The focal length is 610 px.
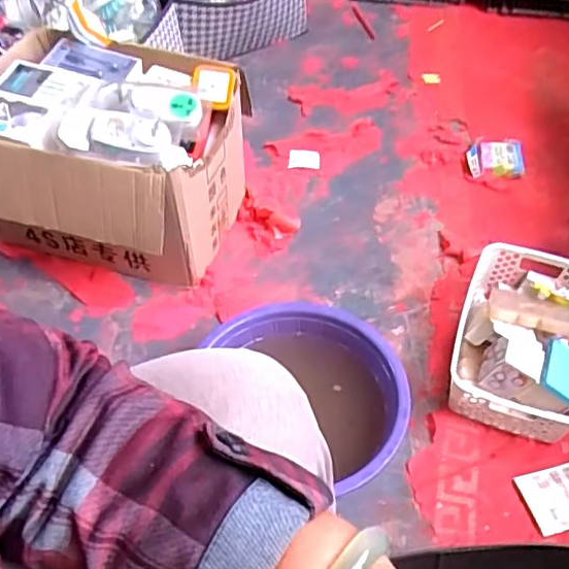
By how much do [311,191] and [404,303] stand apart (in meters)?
0.320

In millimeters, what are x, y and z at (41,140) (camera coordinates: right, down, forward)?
(-349, -206, 882)

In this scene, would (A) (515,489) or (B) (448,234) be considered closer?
(A) (515,489)

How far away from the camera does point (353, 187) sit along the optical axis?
1.217 m

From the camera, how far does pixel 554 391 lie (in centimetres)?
82.4

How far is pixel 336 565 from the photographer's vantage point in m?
0.243

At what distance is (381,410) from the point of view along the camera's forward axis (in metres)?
0.833

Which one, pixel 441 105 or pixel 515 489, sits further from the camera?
pixel 441 105

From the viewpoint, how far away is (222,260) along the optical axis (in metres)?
1.112

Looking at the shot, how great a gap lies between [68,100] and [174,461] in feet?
2.616

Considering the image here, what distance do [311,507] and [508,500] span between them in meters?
0.647

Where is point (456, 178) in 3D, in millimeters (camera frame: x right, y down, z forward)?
(348, -213, 1240)

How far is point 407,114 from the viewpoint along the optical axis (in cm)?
137.6

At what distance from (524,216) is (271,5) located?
0.725 metres

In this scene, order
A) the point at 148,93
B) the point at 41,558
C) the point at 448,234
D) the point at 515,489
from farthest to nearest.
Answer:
the point at 448,234 > the point at 148,93 > the point at 515,489 > the point at 41,558

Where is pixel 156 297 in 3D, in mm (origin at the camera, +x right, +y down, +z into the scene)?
(-223, 23, 1055)

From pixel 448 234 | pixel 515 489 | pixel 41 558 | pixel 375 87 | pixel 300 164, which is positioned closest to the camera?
pixel 41 558

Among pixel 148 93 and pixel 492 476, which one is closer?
pixel 492 476

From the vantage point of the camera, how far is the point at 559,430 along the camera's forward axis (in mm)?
851

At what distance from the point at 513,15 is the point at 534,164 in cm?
58.2

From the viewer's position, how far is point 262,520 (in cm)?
25.6

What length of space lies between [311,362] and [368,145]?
0.598m

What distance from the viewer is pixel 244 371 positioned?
0.382m
